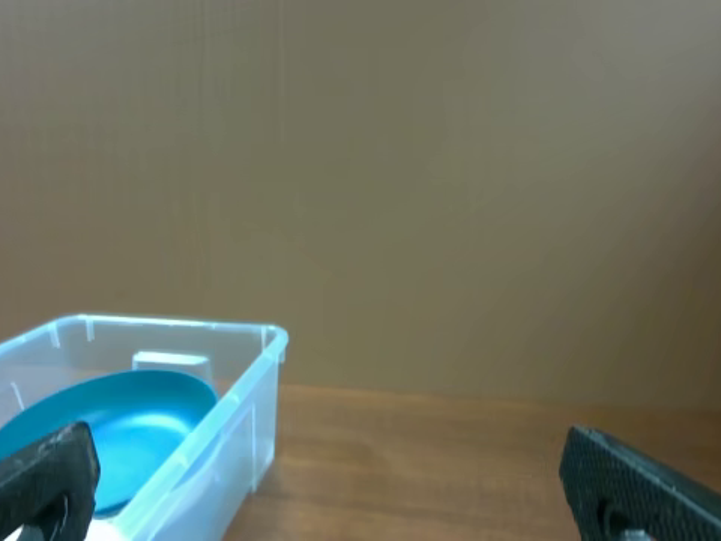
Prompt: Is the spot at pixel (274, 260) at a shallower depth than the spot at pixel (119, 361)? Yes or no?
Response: No.

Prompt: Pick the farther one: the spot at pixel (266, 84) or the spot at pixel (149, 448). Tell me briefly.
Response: The spot at pixel (266, 84) is further away.

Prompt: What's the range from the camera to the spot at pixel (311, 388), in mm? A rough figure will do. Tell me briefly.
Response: Its depth is about 657 millimeters.

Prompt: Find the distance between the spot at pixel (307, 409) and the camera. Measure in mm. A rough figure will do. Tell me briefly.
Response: Depth: 604 millimeters.

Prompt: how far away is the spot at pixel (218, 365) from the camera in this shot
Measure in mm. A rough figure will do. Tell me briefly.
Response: Looks like 516 millimeters.

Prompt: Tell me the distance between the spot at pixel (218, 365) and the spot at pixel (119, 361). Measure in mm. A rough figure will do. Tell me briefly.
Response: About 122 millimeters.

